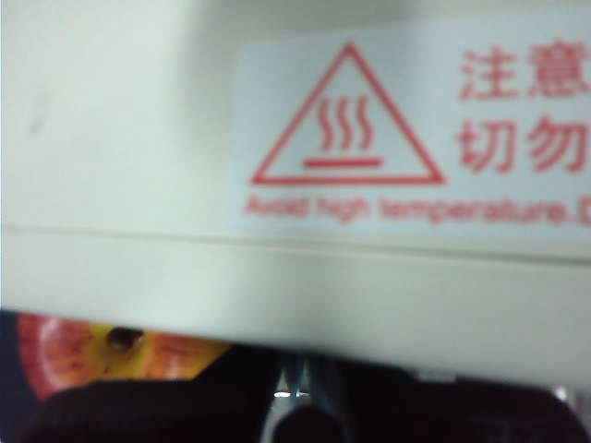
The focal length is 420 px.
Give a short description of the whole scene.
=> A pale panel with a printed warning label fills most of the view, and the picture is slightly blurry. Below the panel's edge, part of a piece of fruit shows at the left, with dark gripper parts along the bottom.
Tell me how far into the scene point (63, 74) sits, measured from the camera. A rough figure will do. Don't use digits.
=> Eighty-seven millimetres.
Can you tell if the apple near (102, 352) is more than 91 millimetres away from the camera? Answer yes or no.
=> Yes.
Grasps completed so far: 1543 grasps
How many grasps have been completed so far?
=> So far, 1543 grasps have been completed.
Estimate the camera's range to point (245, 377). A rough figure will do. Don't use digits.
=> Eighty millimetres.
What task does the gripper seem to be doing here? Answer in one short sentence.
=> It may be reaching for the fruit, but one photo isn't enough to be sure.
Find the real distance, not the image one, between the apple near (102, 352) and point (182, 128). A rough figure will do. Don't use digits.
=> Eighty-four millimetres.
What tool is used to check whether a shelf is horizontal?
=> A spirit level
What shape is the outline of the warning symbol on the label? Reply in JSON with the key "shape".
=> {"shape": "triangle"}
